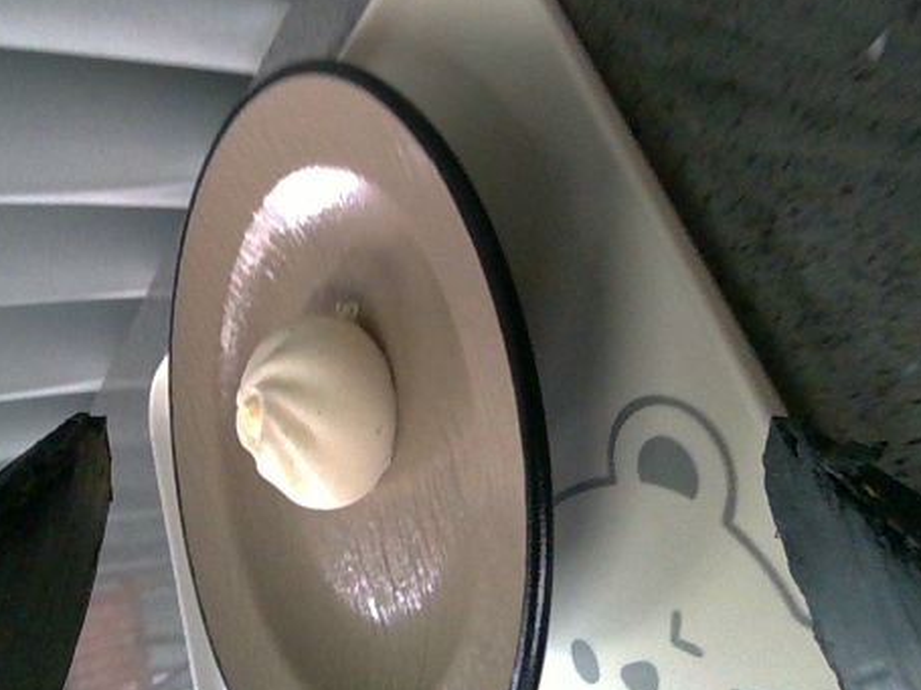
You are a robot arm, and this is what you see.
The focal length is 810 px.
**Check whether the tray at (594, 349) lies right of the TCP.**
Yes

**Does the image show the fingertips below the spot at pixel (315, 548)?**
No

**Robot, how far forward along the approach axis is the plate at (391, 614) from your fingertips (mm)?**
75

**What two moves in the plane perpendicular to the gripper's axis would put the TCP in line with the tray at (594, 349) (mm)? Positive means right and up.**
[50, -47]

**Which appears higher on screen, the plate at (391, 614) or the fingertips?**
The fingertips

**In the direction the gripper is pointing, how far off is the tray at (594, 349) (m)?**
0.082

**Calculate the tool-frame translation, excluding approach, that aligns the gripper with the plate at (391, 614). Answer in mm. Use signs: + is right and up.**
[4, -138]

